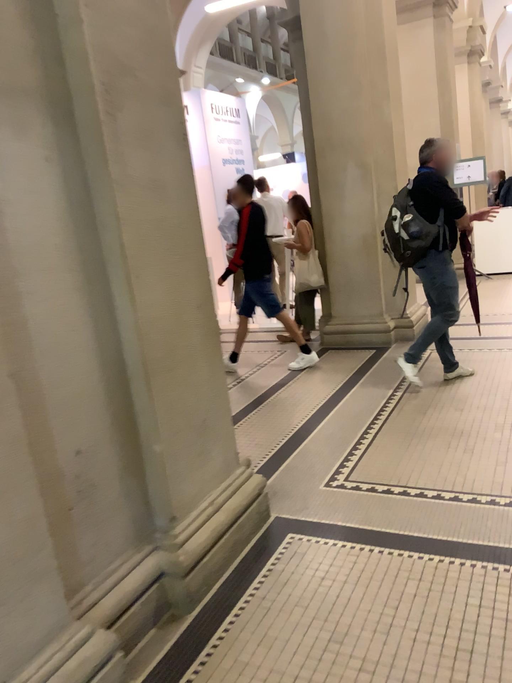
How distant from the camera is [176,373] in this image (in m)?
2.27

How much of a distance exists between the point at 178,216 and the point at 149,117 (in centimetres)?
38

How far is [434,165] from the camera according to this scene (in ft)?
13.3

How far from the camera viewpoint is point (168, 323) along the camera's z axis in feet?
7.31

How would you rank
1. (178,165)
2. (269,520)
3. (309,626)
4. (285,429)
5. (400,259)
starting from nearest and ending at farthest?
(309,626), (178,165), (269,520), (285,429), (400,259)

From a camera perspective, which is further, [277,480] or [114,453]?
[277,480]

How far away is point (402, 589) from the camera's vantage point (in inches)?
83.7

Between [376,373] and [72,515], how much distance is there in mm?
3306

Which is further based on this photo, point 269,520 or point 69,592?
point 269,520

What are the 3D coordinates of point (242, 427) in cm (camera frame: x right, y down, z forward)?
(-10, 60, 391)

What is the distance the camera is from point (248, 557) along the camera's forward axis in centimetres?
244

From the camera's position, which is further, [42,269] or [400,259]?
[400,259]

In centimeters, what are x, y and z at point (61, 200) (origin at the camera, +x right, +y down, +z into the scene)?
(-64, -46, 186)

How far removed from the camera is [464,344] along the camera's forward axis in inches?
196

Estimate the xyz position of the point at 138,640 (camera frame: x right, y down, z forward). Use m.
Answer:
(-0.42, 1.06, 2.01)

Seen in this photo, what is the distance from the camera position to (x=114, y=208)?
197 centimetres

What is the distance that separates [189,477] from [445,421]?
1917 mm

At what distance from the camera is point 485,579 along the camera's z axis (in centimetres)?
212

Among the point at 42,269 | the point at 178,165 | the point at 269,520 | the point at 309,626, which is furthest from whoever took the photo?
the point at 269,520

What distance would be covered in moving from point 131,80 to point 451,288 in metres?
2.86

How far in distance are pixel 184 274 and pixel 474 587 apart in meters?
1.62

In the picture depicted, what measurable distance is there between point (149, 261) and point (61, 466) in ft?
2.60

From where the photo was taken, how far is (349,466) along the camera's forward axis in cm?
314
